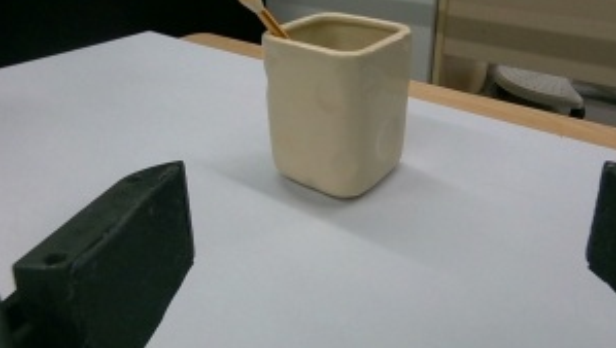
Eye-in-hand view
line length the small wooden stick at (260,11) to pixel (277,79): 4 cm.
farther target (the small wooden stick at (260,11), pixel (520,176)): Pixel (520,176).
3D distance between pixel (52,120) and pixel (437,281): 39 cm.
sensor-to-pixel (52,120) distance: 44 cm.
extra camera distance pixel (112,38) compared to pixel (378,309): 129 cm.
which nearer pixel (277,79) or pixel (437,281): Pixel (437,281).
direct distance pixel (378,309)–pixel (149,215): 18 cm.
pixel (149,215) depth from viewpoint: 8 cm.
